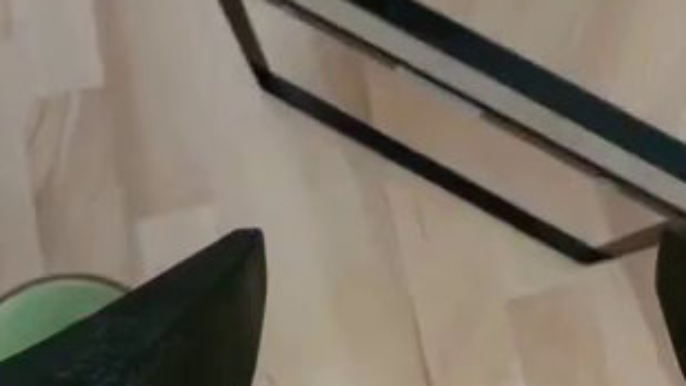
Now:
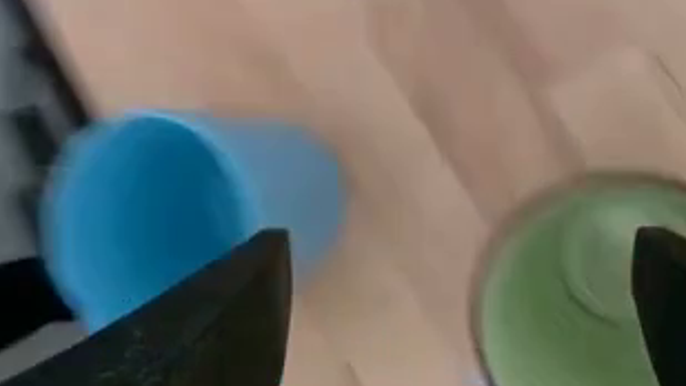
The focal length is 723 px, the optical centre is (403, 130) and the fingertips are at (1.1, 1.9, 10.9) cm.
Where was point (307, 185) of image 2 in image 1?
out of view
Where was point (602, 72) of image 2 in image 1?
[183, 218]
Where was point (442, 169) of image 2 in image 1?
[35, 253]
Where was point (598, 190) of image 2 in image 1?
[89, 289]
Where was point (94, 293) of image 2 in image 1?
out of view
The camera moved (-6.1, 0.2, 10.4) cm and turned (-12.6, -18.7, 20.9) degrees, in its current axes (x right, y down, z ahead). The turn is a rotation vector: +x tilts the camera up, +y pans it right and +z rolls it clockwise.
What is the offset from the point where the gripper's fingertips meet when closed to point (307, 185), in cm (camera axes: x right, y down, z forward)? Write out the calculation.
Same point in image 1: out of view, so can't triangulate
Depth by eye: about 29.3 cm
Right of the camera = (x - centre x) * depth / focal length = (307 - 403) * 29.3 / 723 = -3.9 cm
Down from the camera = (y - centre y) * depth / focal length = (185 - 130) * 29.3 / 723 = 2.2 cm
Offset = (right, down, depth) - fingertips = (-3.9, 2.2, 29.3) - (1.1, 1.9, 10.9) = (-5.0, 0.3, 18.4) cm
If I closed now, would that point be between the fingertips? no
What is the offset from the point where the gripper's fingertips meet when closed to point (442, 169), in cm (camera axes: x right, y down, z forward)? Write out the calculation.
Same point in image 1: (35, 253)
Lens distortion: small
Corrected for the turn = (35, 253) rotated by (12.6, 18.7, -20.9) degrees = (331, 160)
Shift in x = 331 - 442 = -111 px
Pixels from centre = 331 - 403 = -72 px
Depth = (focal length * move right - pixels from centre * move ahead) / shift = (723 * (-6.1) - (-72) * 10.4) / (-111) = (-4410.3 - (-748.8)) / (-111) = -3661.5 / (-111) = 33.0 cm
Right of the camera = (x - centre x) * depth / focal length = (442 - 403) * 33.0 / 723 = 1.8 cm
Down from the camera = (y - centre y) * depth / focal length = (169 - 130) * 33.0 / 723 = 1.8 cm
Offset = (right, down, depth) - fingertips = (1.8, 1.8, 33.0) - (1.1, 1.9, 10.9) = (0.7, -0.1, 22.1) cm
If I closed now, would that point be between the fingertips? no
